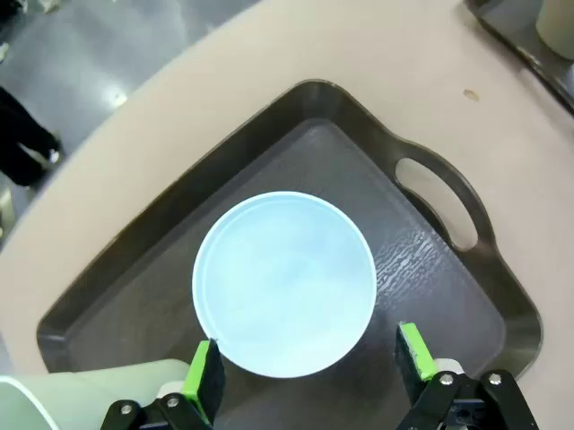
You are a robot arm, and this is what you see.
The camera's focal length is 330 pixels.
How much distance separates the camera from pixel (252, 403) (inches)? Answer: 9.3 in
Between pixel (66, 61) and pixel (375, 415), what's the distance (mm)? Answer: 2567 mm
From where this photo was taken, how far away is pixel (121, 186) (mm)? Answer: 303 mm
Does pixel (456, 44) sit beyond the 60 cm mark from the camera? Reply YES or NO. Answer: NO
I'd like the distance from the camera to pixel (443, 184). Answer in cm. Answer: 24.3 cm
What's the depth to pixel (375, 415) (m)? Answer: 0.217 m
